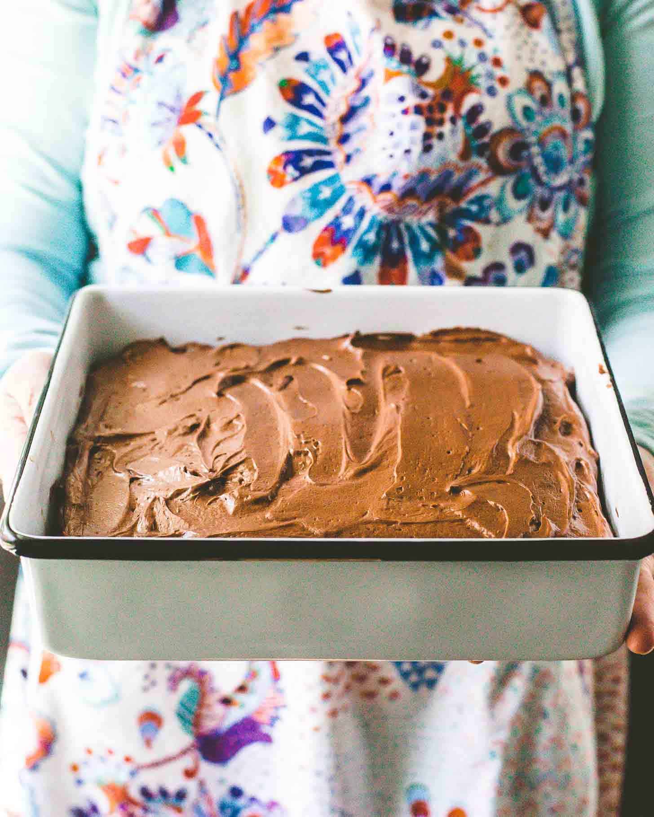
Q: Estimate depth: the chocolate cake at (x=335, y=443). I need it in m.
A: About 0.514 m
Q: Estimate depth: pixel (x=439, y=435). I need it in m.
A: About 0.516 m
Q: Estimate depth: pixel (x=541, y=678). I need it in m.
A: About 0.582 m
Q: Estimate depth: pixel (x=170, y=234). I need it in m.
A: About 0.616 m
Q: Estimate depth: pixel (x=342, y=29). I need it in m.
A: About 0.597 m
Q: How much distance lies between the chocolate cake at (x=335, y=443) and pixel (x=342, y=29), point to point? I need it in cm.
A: About 21.3 cm
